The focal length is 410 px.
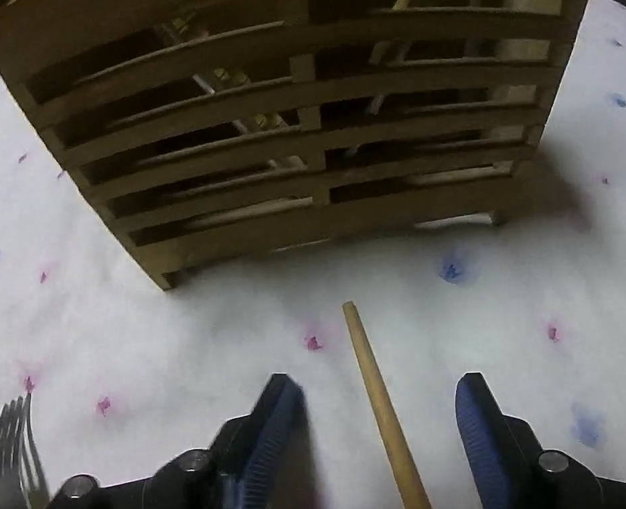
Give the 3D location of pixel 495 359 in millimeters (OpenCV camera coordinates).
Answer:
(57, 33, 120)

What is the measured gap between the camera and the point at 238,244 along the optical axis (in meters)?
0.140

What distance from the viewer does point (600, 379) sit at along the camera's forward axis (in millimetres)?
109

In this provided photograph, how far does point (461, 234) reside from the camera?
0.148m

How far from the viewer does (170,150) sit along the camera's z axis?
110mm

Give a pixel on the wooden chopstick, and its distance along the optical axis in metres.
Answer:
(393,442), 0.110 metres

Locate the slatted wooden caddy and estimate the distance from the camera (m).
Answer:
(286, 106), 0.099 m

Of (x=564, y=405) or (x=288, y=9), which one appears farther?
(x=564, y=405)

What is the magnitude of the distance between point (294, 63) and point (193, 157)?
0.038 m

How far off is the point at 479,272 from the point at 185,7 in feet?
0.404

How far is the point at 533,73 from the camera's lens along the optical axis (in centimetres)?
9.5

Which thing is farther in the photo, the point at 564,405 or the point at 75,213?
the point at 75,213

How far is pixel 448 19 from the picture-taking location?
0.267 ft

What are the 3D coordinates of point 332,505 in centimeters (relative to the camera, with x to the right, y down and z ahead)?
(0.3, 7.1, 10.2)

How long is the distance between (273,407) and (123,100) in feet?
0.280

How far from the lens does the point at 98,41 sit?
0.073m

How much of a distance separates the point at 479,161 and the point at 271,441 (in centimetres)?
10.3

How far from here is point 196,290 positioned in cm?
14.8

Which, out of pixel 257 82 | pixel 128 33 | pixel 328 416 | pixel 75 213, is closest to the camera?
pixel 128 33
